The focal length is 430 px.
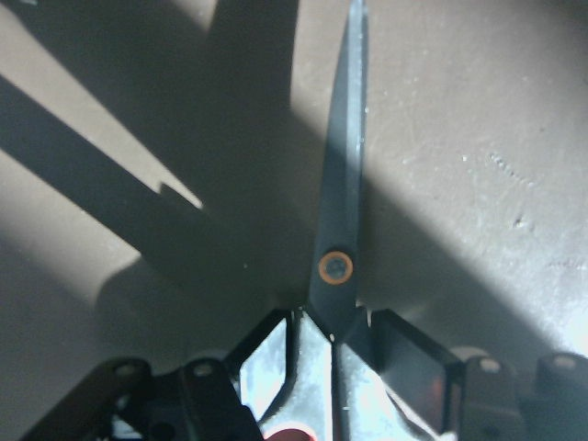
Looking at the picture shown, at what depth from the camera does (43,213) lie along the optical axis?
5.61 inches

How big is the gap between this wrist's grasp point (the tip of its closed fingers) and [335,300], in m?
0.025

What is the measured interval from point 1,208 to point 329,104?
0.372 feet

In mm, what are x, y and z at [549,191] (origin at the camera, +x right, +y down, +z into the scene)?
(81, -9, 139)

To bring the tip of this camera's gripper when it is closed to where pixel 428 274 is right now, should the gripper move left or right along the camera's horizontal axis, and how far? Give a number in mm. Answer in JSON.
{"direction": "right", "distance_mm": 32}

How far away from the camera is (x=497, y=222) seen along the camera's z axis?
141 millimetres

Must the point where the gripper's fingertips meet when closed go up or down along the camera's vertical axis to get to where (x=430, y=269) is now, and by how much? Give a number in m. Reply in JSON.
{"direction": "up", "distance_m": 0.022}

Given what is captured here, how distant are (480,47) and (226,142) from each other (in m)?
0.084

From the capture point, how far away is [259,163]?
0.138 meters

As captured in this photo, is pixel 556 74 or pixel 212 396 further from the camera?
pixel 556 74

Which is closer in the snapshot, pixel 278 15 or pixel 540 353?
pixel 278 15

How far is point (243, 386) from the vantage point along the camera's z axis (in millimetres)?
102

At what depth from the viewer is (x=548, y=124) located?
0.442ft

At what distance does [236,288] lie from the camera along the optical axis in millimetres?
147

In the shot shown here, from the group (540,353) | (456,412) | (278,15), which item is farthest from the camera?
(540,353)

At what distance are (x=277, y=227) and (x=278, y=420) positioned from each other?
2.47 inches

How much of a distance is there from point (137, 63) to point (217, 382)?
9.7cm

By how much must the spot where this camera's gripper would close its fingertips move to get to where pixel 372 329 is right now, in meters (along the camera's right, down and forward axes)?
(0.013, -0.001, -0.012)

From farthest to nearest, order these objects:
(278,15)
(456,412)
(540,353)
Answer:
(540,353) → (278,15) → (456,412)

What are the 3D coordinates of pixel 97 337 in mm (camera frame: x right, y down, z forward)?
(-72, 42, 152)

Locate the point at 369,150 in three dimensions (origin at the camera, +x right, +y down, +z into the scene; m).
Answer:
(0.022, -0.022, 0.137)

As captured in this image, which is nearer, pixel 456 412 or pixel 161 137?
pixel 456 412

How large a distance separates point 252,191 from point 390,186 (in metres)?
0.045

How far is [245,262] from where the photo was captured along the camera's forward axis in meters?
0.145

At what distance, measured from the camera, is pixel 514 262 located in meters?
0.144

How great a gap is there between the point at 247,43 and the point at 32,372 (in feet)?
0.452

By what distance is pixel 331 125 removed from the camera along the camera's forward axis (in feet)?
0.430
